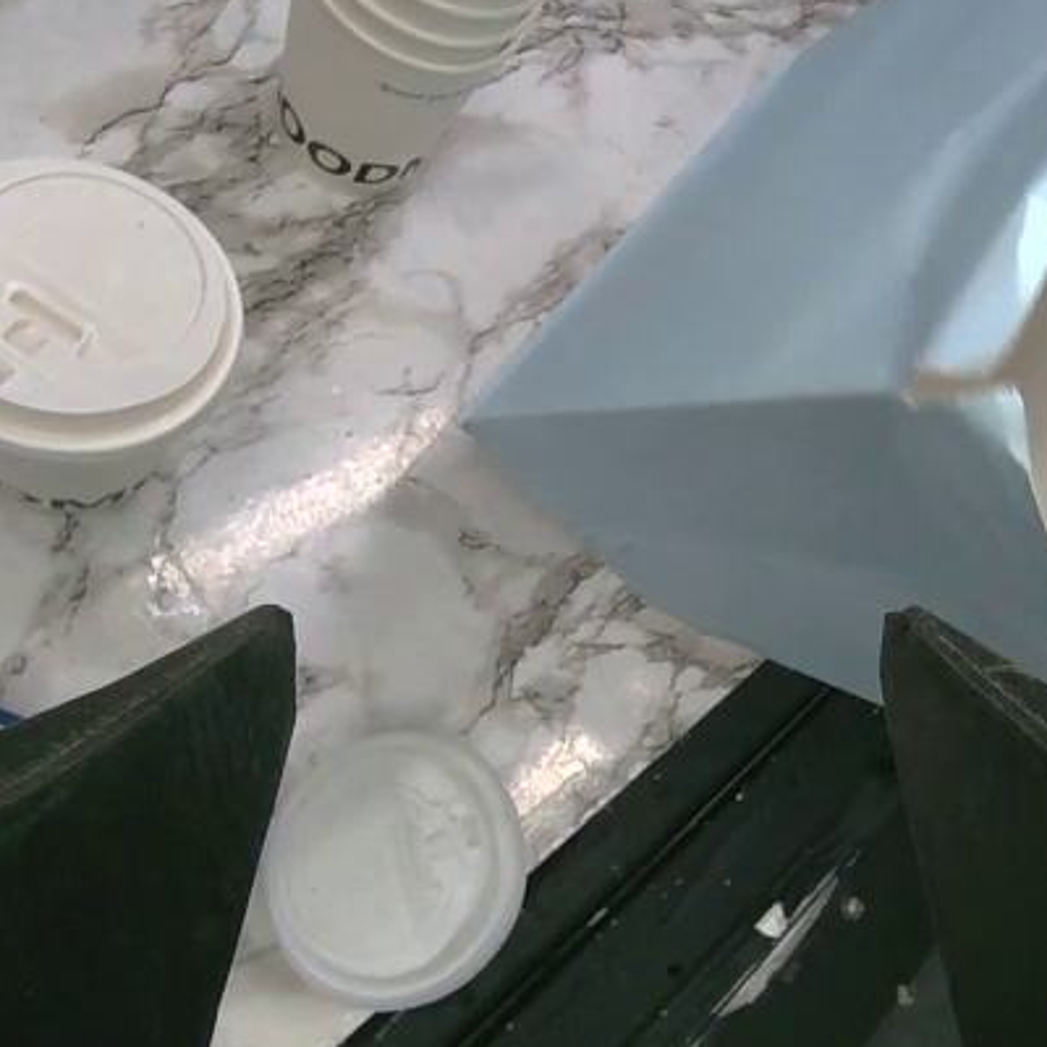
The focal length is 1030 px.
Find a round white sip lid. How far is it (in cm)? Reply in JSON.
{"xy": [396, 862], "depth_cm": 36.6}
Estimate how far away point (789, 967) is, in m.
0.45
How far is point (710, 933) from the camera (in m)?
0.44
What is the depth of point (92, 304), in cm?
27.5
